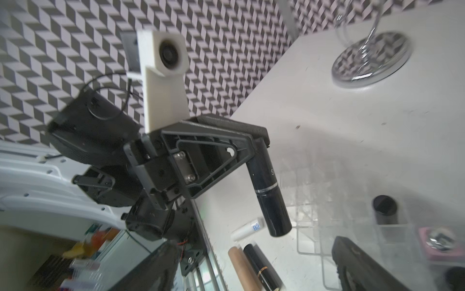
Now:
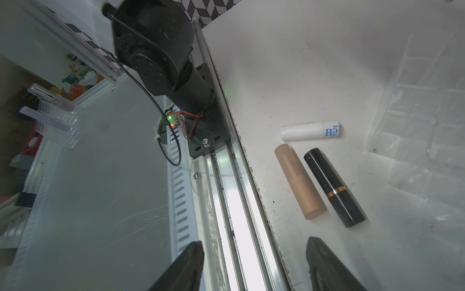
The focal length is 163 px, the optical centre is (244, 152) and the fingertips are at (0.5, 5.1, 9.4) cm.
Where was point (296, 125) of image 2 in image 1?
[238, 229]
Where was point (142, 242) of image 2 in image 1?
out of view
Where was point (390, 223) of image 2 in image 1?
[297, 281]
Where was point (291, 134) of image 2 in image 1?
[236, 236]
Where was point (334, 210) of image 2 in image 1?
[263, 286]
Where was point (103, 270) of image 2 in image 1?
out of view
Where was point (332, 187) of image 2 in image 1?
[258, 269]
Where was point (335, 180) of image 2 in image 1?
[260, 263]
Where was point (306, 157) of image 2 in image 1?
[244, 251]
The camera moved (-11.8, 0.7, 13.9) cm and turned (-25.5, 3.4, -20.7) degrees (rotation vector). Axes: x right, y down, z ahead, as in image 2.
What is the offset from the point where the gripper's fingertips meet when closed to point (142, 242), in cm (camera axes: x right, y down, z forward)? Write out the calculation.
Same point in image 1: out of view, so can't triangulate
Estimated depth ≈ 22.4 cm
Right of the camera ≈ -14.3 cm
Down from the camera ≈ 11.6 cm
From the fingertips = (right, down, depth) − fingertips = (-14.3, 11.6, 22.4) − (0.5, 5.1, 9.4) = (-14.8, 6.5, 13.0) cm
Would closing now pinch that exact spot? no
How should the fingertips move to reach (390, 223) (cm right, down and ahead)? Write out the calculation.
Same point in image 1: (297, 281)
Lens distortion: small
With the camera's turn undone = (297, 281) rotated by (25.5, -3.4, 20.7) degrees = (250, 196)
Shift in x = 250 − 390 = -140 px
Pixels from centre = 250 − 244 = 6 px
Depth = (focal length × move right − pixels from centre × move ahead) ÷ shift = (163 × (-11.8) − 6 × 13.9) ÷ (-140) = (-1923.4 − 83.4) ÷ (-140) = -2006.8 ÷ (-140) = 14.3 cm
Right of the camera ≈ 12.8 cm
Down from the camera ≈ 5.8 cm
From the fingertips = (right, down, depth) − fingertips = (12.8, 5.8, 14.3) − (0.5, 5.1, 9.4) = (12.3, 0.7, 4.9) cm
Would closing now pinch that exact spot? no
